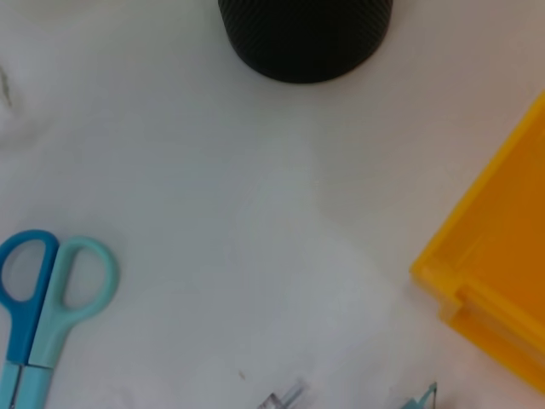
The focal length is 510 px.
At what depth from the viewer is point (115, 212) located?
227mm

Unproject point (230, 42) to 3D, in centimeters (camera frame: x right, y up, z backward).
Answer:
(-2.3, 7.9, -24.9)

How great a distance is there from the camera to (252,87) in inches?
9.49

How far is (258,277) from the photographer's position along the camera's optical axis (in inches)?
8.36

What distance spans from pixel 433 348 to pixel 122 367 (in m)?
0.122

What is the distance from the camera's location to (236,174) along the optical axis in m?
0.228

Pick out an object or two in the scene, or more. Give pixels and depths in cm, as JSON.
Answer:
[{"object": "pen holder", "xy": [306, 35], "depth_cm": 20.7}, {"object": "yellow bin", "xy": [502, 282], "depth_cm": 20.2}]

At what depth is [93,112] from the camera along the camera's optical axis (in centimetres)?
24.4

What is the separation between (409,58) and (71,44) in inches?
6.43

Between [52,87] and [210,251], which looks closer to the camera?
[210,251]

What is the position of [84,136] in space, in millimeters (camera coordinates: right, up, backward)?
(-89, 32, -240)

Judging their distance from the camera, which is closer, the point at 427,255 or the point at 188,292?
the point at 427,255

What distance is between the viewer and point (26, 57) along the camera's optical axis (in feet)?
0.843

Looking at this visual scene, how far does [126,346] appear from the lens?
0.683ft

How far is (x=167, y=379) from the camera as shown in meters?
0.203

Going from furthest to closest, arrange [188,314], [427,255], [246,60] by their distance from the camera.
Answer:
[246,60] > [188,314] > [427,255]

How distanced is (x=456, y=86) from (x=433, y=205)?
0.057m

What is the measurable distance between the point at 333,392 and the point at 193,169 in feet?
0.361
